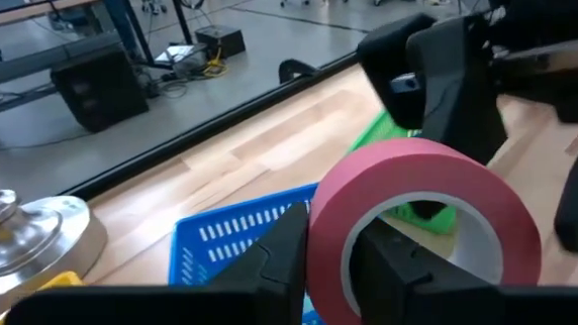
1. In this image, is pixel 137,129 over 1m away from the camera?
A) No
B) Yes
B) Yes
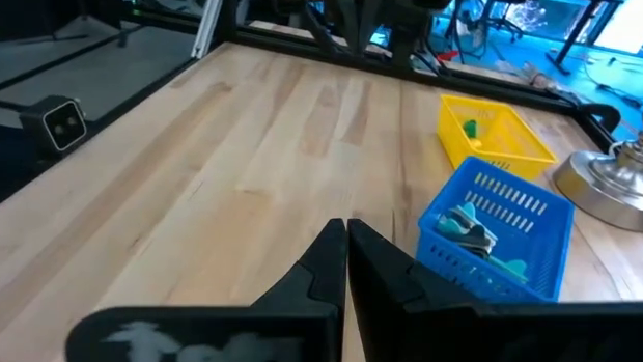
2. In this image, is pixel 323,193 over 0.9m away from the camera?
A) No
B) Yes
A) No
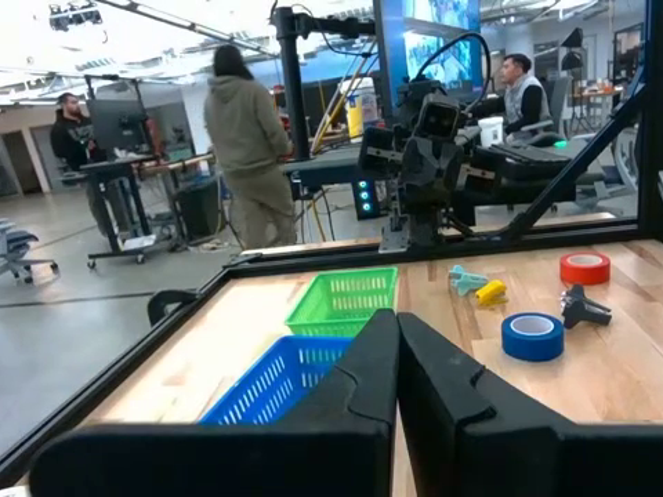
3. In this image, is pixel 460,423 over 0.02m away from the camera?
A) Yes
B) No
A) Yes
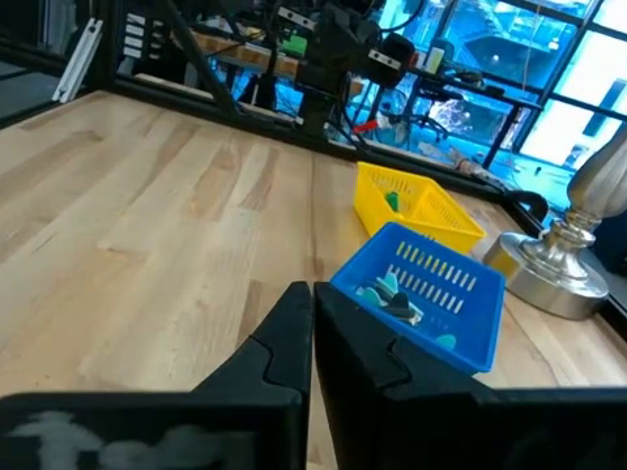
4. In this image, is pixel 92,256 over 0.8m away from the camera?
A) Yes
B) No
B) No
